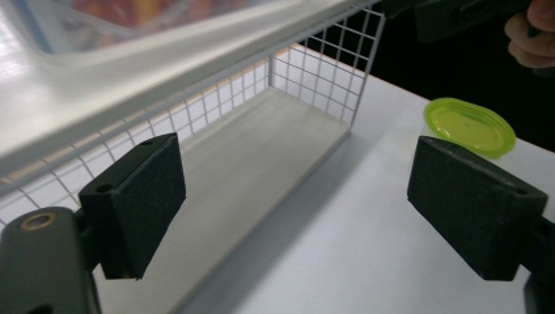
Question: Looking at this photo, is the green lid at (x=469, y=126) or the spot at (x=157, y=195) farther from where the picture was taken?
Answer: the green lid at (x=469, y=126)

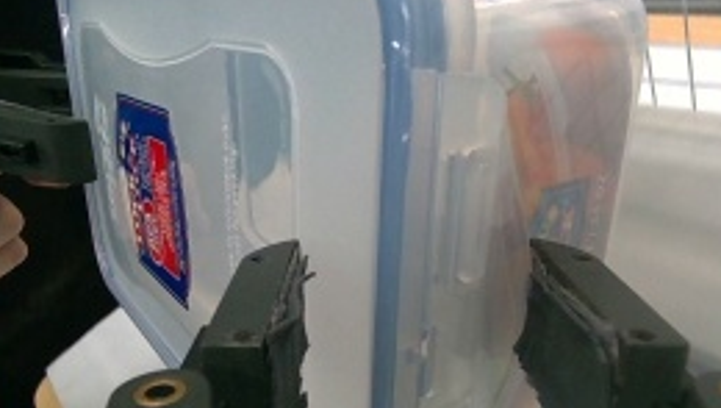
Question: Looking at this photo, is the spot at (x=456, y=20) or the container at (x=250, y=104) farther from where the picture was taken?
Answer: the container at (x=250, y=104)

